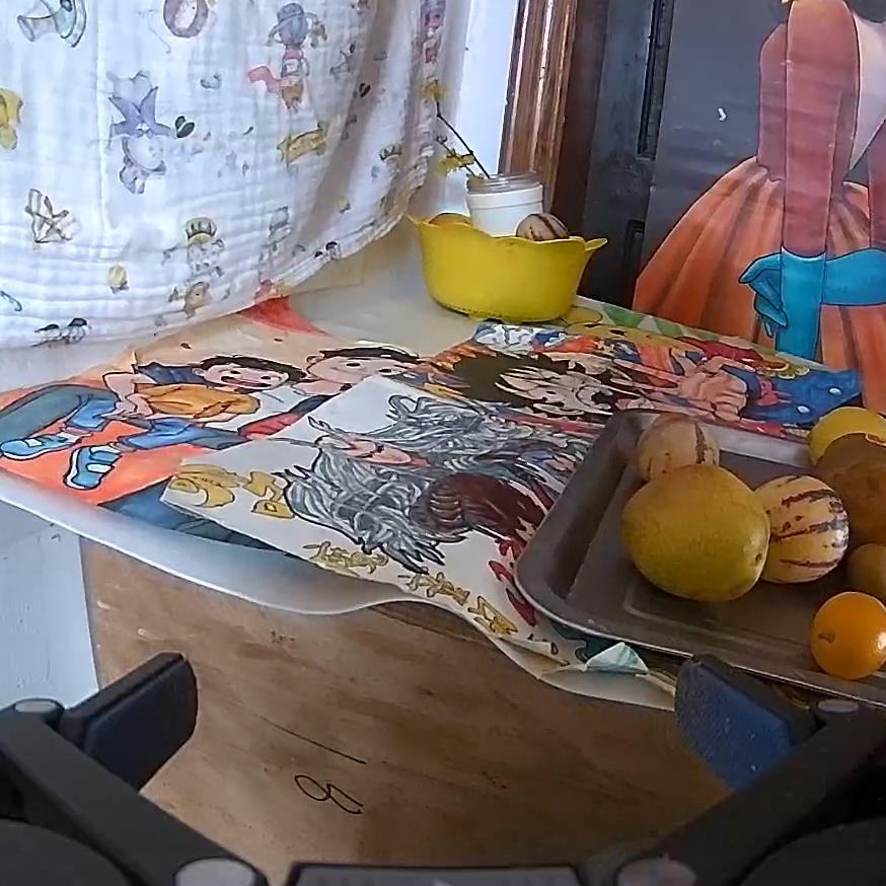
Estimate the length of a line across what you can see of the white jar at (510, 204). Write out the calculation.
Real size ≈ 7.9 cm
Edges: (468, 206), (543, 203)
Size in pixels = √((543 - 468)² + (206 - 203)²) = 75 px
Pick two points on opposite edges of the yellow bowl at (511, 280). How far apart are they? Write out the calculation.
Real size ≈ 16.9 cm
Edges: (422, 258), (578, 285)
Size in pixels = √((578 - 422)² + (285 - 258)²) = 158 px
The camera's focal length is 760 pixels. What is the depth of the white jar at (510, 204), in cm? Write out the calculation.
Distance from the camera = focal length · real size / size in pixels = 760 · 7.9 / 75 = 80.1 cm
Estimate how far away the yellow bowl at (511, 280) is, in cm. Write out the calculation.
Distance from the camera = focal length · real size / size in pixels = 760 · 16.9 / 158 = 81.3 cm
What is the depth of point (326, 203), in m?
0.643
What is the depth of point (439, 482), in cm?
35.9
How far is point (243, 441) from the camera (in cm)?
39.3
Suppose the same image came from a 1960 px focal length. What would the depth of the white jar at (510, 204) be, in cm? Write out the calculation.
Distance from the camera = focal length · real size / size in pixels = 1960 · 7.9 / 75 = 206.5 cm
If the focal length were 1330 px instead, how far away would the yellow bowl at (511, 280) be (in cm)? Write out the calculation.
Distance from the camera = focal length · real size / size in pixels = 1330 · 16.9 / 158 = 142.3 cm
